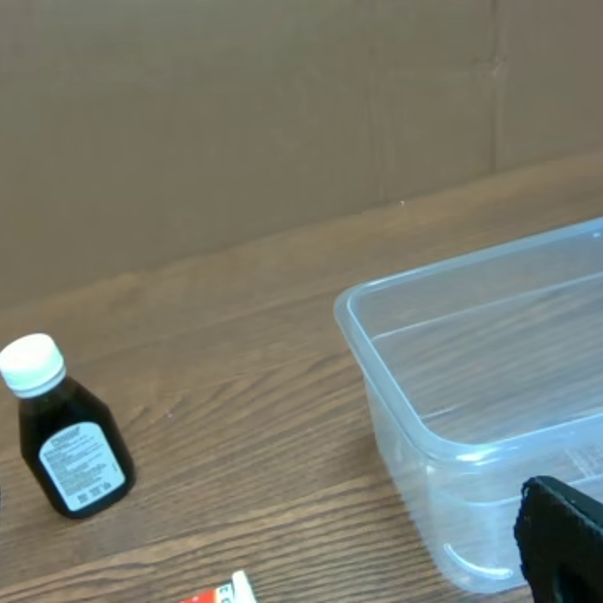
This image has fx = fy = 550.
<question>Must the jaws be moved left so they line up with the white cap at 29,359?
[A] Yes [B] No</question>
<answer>A</answer>
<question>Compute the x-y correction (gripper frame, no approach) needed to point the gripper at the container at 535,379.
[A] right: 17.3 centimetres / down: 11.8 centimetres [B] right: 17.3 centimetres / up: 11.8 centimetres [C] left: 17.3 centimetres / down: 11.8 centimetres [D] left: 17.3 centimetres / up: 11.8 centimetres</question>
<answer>A</answer>
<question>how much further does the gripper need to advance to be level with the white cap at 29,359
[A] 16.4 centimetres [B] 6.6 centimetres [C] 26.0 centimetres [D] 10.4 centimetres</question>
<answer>A</answer>
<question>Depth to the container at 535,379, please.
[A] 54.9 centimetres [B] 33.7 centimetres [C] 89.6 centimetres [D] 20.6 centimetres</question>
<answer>B</answer>
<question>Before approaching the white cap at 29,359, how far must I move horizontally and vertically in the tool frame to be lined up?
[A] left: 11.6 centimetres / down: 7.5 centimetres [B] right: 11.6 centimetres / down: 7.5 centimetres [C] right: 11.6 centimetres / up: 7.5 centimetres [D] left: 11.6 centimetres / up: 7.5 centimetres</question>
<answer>A</answer>
